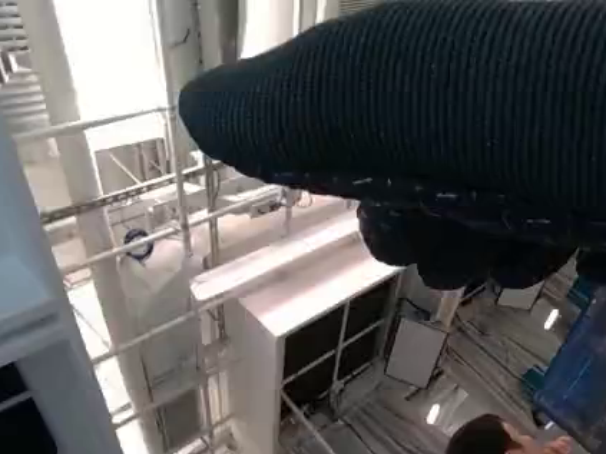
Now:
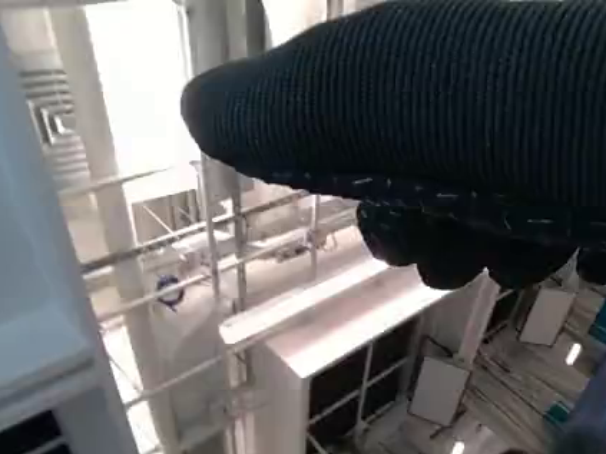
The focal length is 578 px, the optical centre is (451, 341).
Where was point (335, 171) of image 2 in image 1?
on the gripper
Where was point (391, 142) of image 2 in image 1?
on the gripper
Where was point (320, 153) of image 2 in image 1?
on the gripper
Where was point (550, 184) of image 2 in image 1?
on the gripper
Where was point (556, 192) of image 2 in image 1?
on the gripper
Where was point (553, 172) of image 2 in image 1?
on the gripper
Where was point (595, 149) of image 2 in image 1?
on the gripper
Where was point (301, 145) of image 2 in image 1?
on the gripper
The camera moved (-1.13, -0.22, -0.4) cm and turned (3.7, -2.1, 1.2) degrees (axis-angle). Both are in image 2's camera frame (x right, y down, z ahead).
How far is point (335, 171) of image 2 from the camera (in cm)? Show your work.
Same point in image 1: it moves with the camera, so can't triangulate
Depth by eye ≈ 7.4 cm
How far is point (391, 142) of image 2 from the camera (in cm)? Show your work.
Same point in image 1: it moves with the camera, so can't triangulate
Depth by eye ≈ 6.7 cm
